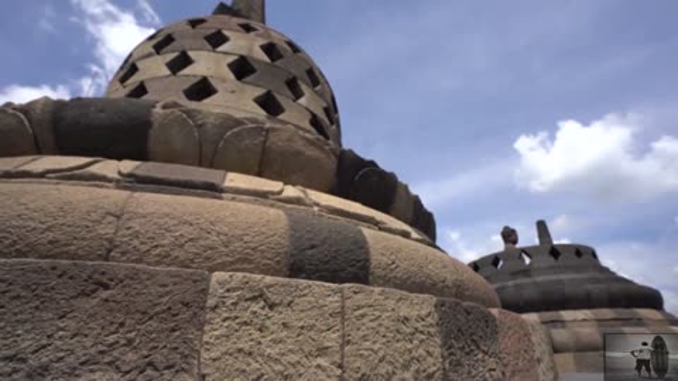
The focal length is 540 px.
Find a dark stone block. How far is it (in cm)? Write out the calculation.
Location: (103, 127)
Edge pixels: (54, 127), (150, 127)
Apparent span = 150 - 54 = 96 px
Physical span: about 43.6 cm
Distance = focal length * physical span / apparent span = 540 * 43.6 / 96 = 245.2 cm
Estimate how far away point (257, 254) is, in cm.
200.2
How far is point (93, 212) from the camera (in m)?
1.924
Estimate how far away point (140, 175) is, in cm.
222.8
